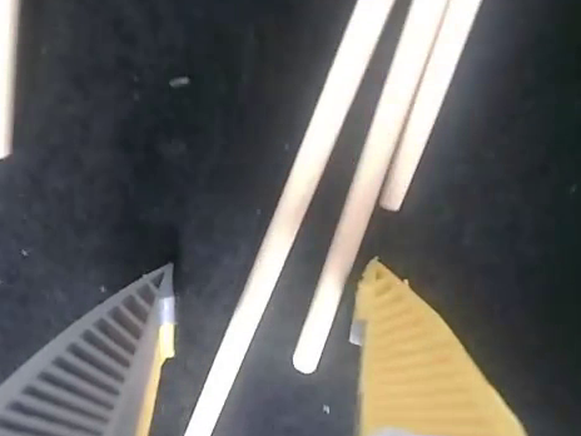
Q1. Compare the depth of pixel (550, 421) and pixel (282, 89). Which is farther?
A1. pixel (550, 421)

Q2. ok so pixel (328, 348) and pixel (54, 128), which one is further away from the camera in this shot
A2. pixel (328, 348)

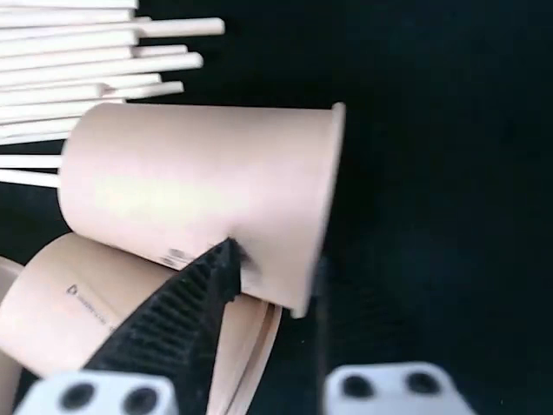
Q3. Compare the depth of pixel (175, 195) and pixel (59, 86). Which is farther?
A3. pixel (59, 86)

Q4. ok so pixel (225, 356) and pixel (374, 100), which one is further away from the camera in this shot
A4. pixel (374, 100)

